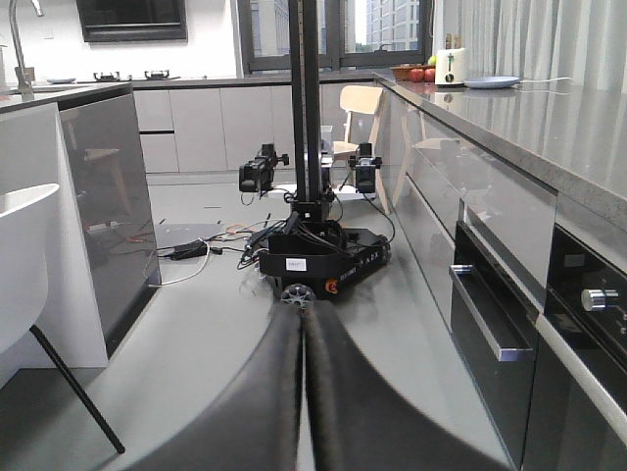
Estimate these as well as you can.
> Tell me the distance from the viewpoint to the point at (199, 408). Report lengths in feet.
4.9 feet
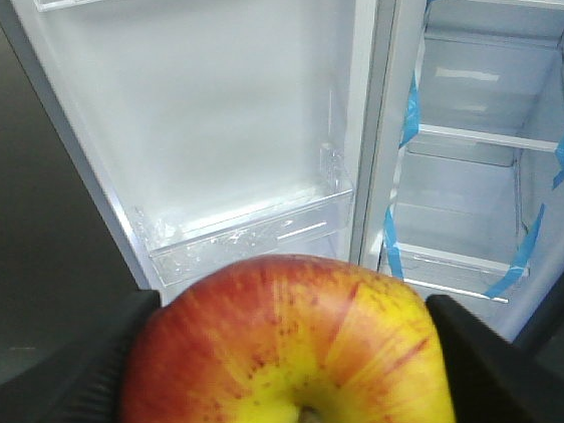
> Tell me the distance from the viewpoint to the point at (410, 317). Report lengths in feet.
0.3 feet
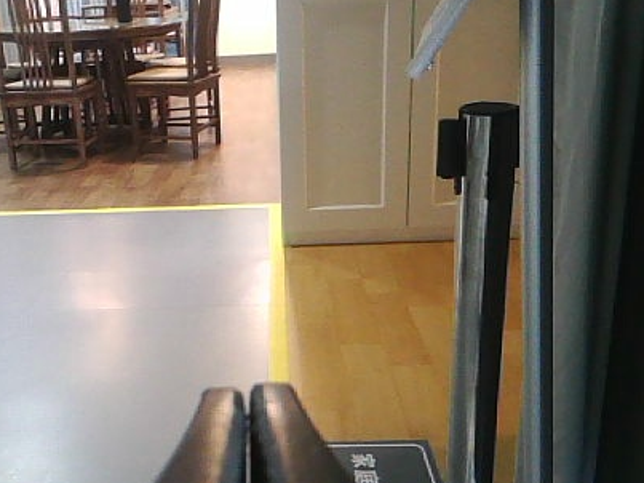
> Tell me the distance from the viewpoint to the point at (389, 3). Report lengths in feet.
9.4 feet
